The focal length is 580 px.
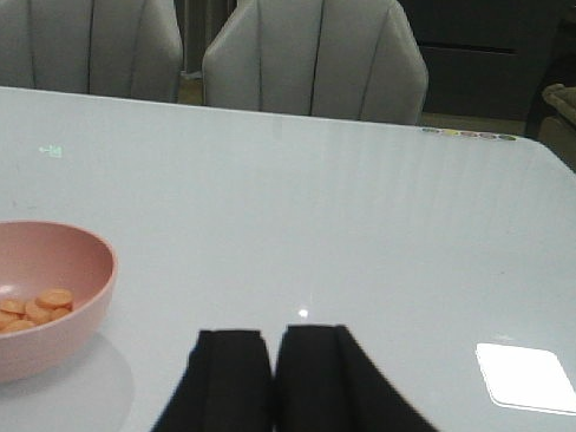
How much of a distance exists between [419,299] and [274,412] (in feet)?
1.326

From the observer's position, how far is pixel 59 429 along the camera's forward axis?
1.051 ft

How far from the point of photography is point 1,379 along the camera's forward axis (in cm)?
31.3

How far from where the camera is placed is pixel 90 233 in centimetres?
40.0

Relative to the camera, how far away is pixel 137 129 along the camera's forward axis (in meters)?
0.785

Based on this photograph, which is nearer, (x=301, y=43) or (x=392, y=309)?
(x=392, y=309)

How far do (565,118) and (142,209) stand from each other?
132.0cm

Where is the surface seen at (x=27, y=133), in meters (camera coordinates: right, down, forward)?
(-0.331, -0.104, 0.728)

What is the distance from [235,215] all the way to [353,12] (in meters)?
0.855

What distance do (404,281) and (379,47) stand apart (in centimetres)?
86.6

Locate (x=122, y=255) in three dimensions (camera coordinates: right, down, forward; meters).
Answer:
(-0.141, 0.034, 0.489)

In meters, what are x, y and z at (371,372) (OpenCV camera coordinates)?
(0.013, 0.025, 0.096)

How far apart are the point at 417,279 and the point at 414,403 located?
0.152 metres

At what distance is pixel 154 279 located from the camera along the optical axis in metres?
0.463

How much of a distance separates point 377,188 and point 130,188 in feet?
0.911

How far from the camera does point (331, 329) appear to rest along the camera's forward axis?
0.356 ft

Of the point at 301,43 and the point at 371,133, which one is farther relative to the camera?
the point at 301,43

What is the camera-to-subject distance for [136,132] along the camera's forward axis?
2.526 feet

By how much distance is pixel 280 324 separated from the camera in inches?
16.73

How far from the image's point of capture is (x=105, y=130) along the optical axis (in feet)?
2.521

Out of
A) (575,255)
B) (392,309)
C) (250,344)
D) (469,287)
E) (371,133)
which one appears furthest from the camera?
(371,133)

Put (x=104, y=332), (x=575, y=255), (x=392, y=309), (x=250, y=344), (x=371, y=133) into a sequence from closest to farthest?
(x=250, y=344) < (x=104, y=332) < (x=392, y=309) < (x=575, y=255) < (x=371, y=133)

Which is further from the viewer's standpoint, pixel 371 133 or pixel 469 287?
pixel 371 133
